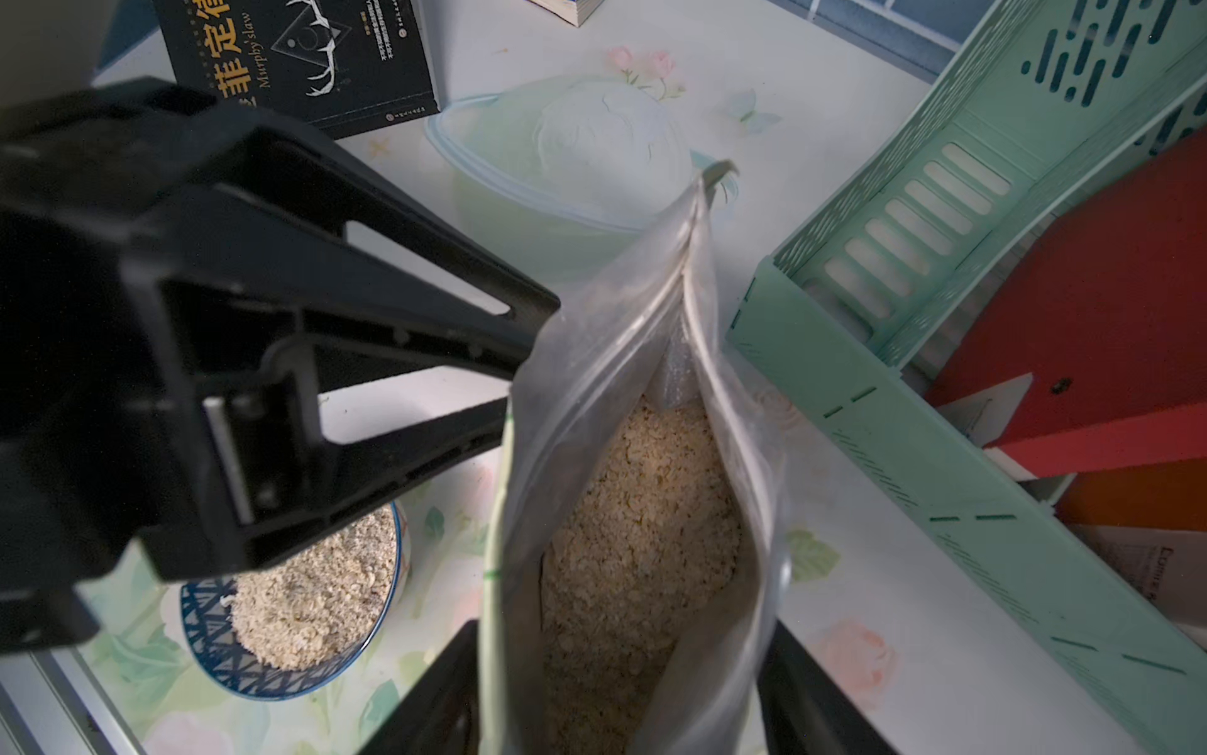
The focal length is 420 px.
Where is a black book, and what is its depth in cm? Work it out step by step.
Position in the image: (329, 61)
Endpoints: (173, 68), (429, 68)
Size in pixels = 429 - 173 = 256 px
Actual size ≈ 22.0 cm
Distance = focal length * actual size / size in pixels = 420 * 22.0 / 256 = 36.1 cm
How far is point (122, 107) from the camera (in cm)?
7.9
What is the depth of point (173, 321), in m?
0.060
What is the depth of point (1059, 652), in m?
0.238
